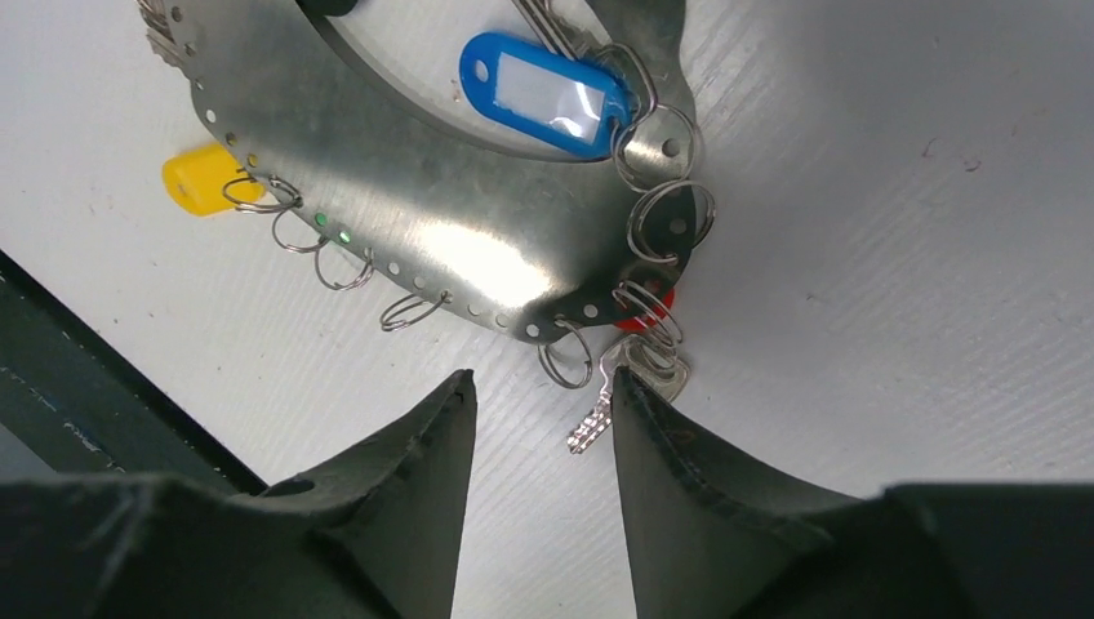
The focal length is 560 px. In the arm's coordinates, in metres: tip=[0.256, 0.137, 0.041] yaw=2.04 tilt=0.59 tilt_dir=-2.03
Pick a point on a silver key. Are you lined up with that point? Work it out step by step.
Silver key: pixel (628, 353)
Going straight down, the gripper lands at: (575, 340)
Offset right in the image ≈ 0.017 m
Offset up in the image ≈ -0.001 m
Image right, in the arm's axes = (cos(yaw), sin(yaw)) = (cos(2.04), sin(2.04)) = (-0.452, 0.892)
Image up, in the arm's axes = (-sin(yaw), cos(yaw)) = (-0.892, -0.452)
Move = offset right * image right + offset up * image up = 0.017 * (-0.452, 0.892) + (-0.001) * (-0.892, -0.452) = (-0.007, 0.016) m
New position = tip + move = (0.256, 0.137) + (-0.007, 0.016) = (0.249, 0.153) m
Distance to move = sqrt((-0.007)^2 + 0.016^2) = 0.017 m
Lined up (within 0.02 m)? 0.017 < 0.02, so yes
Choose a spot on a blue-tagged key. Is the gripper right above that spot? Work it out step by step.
Blue-tagged key: pixel (548, 96)
Going straight down, the gripper lands at: (575, 340)
Offset right in the image ≈ -0.008 m
Offset up in the image ≈ 0.071 m
Image right, in the arm's axes = (cos(yaw), sin(yaw)) = (cos(2.04), sin(2.04)) = (-0.452, 0.892)
Image up, in the arm's axes = (-sin(yaw), cos(yaw)) = (-0.892, -0.452)
Move = offset right * image right + offset up * image up = -0.008 * (-0.452, 0.892) + 0.071 * (-0.892, -0.452) = (-0.060, -0.039) m
New position = tip + move = (0.256, 0.137) + (-0.060, -0.039) = (0.196, 0.098) m
Distance to move = sqrt((-0.060)^2 + (-0.039)^2) = 0.072 m
Lined up (within 0.02 m)? 0.072 >= 0.02, so no
